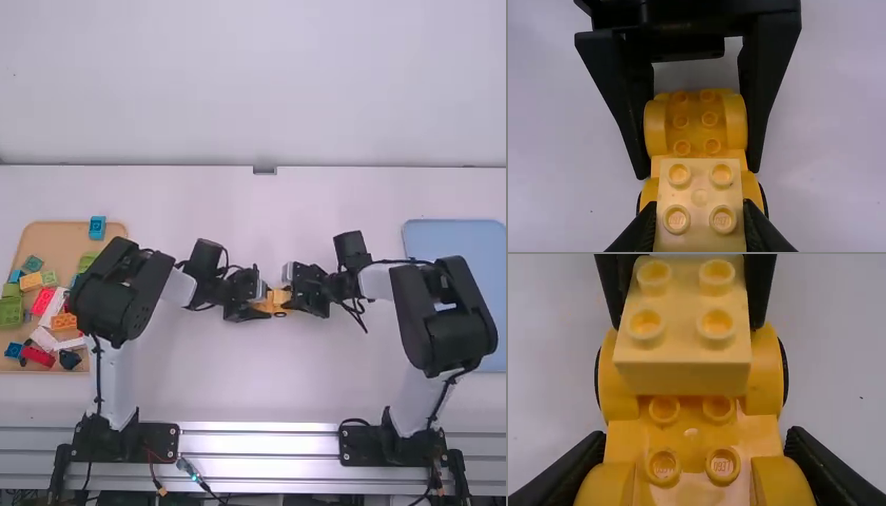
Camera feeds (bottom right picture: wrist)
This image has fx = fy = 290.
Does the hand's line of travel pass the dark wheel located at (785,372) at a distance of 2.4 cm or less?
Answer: No
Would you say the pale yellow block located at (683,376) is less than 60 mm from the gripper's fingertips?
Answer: Yes
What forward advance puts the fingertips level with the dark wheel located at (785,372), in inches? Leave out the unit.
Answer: 0.3
